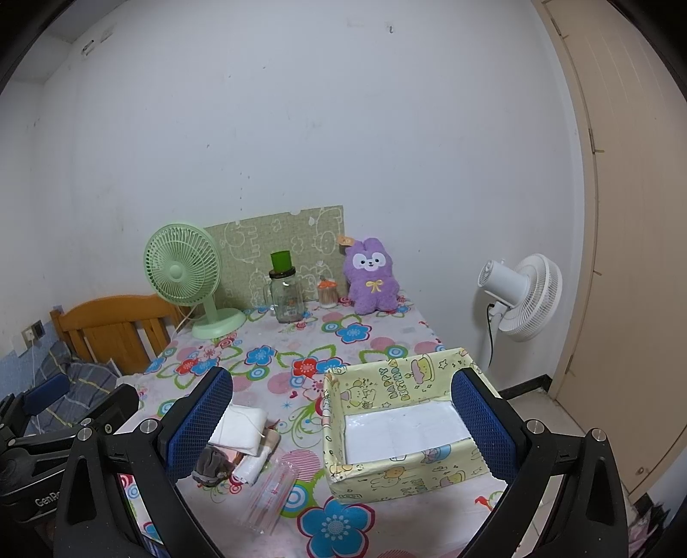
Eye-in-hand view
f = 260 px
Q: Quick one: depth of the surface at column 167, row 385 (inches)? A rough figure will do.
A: 18 inches
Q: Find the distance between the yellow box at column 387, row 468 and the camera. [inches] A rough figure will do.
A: 8 inches
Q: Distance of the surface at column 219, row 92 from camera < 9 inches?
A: no
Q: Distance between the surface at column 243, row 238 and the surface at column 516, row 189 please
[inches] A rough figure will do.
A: 37 inches
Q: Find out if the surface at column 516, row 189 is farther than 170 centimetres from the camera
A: no
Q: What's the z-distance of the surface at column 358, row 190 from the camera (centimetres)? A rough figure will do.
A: 72 centimetres
